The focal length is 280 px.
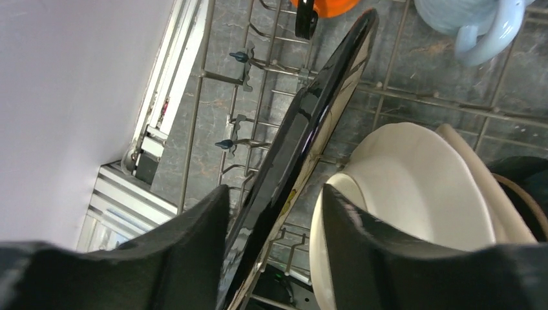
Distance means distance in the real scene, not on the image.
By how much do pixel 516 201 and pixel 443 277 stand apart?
0.199 m

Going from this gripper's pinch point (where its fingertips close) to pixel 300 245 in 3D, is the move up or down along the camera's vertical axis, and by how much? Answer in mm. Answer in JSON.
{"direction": "down", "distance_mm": 100}

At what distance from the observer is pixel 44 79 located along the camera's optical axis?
28.5cm

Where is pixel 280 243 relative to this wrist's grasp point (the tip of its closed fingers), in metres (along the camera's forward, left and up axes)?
(0.226, -0.005, -0.100)

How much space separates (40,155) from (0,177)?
4.0 centimetres

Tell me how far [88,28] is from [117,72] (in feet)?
0.235

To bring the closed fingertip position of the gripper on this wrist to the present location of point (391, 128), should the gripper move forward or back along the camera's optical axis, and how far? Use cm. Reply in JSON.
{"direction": "forward", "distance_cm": 8.3}

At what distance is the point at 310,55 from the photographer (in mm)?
339

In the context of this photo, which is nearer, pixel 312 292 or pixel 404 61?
pixel 404 61

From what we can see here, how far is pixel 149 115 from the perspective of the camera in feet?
1.402

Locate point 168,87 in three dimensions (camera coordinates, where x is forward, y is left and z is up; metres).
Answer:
(0.408, 0.160, 0.100)

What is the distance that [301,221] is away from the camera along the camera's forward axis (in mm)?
369

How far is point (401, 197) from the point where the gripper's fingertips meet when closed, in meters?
0.087

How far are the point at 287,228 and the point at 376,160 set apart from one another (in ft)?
0.612

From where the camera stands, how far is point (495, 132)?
1.032 ft

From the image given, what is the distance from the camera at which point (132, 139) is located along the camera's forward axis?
1.461ft

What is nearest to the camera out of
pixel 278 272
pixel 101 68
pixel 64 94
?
pixel 64 94

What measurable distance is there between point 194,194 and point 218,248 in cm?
30.5

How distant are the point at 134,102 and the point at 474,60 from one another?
1.398 feet

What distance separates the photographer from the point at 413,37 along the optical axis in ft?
1.036

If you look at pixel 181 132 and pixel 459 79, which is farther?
pixel 181 132

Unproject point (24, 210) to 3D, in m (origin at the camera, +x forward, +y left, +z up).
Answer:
(0.338, 0.309, -0.066)

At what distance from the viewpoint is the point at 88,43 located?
31.0cm

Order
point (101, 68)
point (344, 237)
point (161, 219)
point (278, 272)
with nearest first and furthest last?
point (344, 237)
point (101, 68)
point (278, 272)
point (161, 219)

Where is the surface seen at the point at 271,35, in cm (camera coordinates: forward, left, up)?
(34.2, 0.8, 14.8)

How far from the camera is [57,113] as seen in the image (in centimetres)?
31.6

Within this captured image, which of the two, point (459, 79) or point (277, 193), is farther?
point (459, 79)
